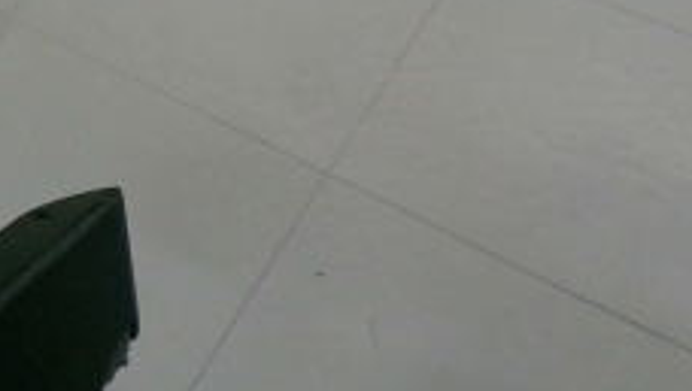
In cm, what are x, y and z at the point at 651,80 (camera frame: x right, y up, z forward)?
(9.3, 3.5, 19.3)

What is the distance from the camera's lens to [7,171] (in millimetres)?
206

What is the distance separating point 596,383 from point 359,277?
0.067m

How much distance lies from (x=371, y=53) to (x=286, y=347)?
0.094 metres

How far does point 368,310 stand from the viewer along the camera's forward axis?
0.579 feet

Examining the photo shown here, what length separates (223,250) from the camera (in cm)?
18.8

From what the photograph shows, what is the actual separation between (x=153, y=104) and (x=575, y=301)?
13.8 centimetres

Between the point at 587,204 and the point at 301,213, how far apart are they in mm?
80

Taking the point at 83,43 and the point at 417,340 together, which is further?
the point at 83,43

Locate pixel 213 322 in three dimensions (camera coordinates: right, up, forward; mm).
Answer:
(-35, -34, 180)

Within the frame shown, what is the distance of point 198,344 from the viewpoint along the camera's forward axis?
0.586 feet

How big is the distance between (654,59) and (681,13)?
0.067 ft

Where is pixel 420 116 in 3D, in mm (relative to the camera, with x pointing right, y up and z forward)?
(23, 24, 197)

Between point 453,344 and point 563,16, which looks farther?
point 563,16

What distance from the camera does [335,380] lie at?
171 millimetres

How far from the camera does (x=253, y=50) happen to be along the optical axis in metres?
0.213

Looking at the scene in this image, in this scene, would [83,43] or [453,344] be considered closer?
[453,344]

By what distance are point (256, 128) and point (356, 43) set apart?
0.042 meters

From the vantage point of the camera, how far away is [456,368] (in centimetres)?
16.8

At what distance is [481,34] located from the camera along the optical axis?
0.673ft

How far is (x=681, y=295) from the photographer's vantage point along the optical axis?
0.168 m
